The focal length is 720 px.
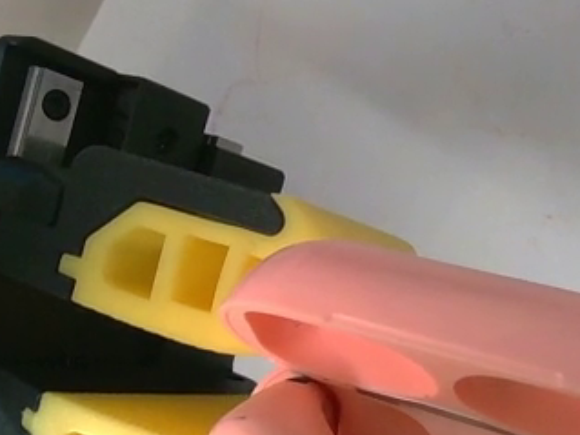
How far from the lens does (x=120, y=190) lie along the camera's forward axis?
0.114 m

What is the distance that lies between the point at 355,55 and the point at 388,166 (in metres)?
0.073

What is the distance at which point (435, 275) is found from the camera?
77 millimetres

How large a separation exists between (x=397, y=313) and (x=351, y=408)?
29 mm

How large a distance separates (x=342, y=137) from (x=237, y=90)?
9.8 cm

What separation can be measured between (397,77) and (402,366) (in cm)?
31.4

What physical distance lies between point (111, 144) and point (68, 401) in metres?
0.055

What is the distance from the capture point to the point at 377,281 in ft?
0.255

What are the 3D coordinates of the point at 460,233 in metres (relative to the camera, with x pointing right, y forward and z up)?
(0.080, 0.330, -0.008)

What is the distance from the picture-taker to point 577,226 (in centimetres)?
29.5

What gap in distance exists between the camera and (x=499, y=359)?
0.069 metres

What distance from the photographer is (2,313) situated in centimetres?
13.2

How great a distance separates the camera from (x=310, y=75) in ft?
1.381

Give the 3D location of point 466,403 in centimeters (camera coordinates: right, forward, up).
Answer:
(2.0, 8.0, -2.1)

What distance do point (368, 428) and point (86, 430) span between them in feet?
0.152

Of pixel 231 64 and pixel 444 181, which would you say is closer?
pixel 444 181

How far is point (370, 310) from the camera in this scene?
7.6 cm

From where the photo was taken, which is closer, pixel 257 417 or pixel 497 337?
pixel 497 337

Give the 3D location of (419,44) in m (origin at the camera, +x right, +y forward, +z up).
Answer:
(0.067, 0.375, 0.089)

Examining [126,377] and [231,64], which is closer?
[126,377]

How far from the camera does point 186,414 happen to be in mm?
122

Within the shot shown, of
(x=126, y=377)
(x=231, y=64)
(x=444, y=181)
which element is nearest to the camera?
(x=126, y=377)

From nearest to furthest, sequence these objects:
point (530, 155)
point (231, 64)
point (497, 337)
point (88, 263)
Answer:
point (497, 337), point (88, 263), point (530, 155), point (231, 64)
